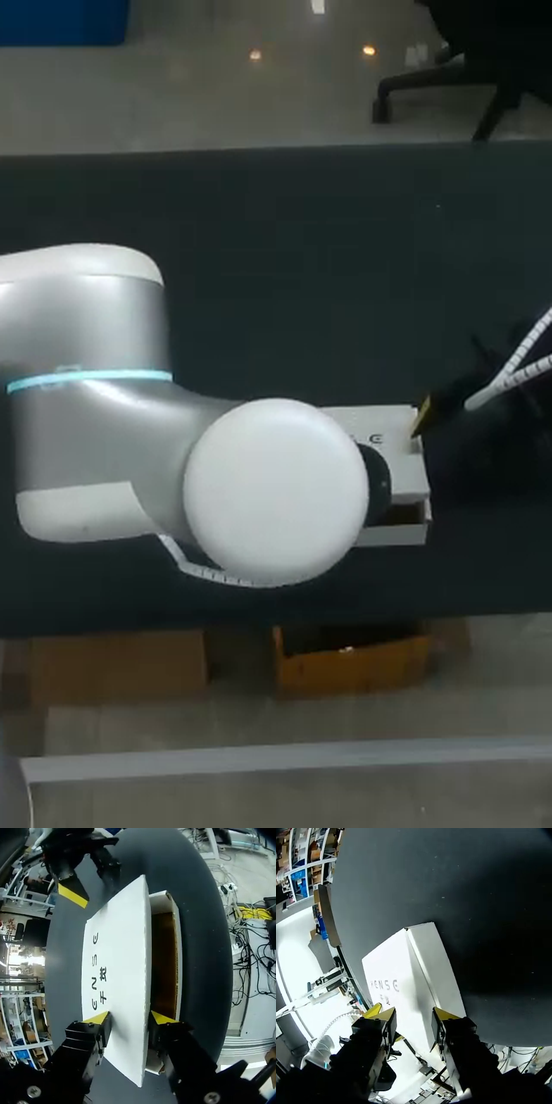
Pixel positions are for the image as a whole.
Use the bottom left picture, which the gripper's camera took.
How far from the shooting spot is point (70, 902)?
0.363 m

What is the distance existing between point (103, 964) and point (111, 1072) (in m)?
0.255

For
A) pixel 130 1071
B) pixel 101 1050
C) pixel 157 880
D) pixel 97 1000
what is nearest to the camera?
pixel 101 1050

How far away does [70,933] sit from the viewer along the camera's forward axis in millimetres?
322

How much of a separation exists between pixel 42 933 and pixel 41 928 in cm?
8.9

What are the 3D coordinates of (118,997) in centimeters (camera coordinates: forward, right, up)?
(11.2, -1.9, -3.1)

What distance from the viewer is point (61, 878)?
77 mm

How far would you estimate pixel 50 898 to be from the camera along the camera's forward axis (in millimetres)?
1920

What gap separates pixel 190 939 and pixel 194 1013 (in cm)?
8.7

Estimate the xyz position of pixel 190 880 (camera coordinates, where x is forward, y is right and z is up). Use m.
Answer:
(0.131, 0.078, 0.123)

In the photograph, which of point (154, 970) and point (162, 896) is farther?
point (154, 970)

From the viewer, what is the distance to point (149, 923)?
0.100 m

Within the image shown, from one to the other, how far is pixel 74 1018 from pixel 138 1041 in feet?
0.896

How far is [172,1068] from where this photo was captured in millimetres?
45

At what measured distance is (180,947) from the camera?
0.424 ft

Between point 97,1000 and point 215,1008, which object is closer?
point 215,1008

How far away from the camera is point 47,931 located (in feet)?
4.692

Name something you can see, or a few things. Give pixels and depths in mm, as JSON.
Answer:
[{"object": "white box", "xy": [164, 955], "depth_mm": 142}, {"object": "lid", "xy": [118, 955], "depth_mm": 116}]
